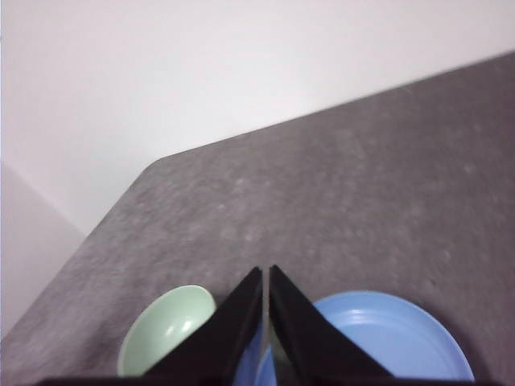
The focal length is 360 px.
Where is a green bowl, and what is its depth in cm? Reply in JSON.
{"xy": [179, 311], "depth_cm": 48.6}
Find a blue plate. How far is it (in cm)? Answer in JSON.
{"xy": [392, 329], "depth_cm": 35.8}
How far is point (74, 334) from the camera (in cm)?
61.8
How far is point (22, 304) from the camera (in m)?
1.250
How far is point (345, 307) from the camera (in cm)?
38.7
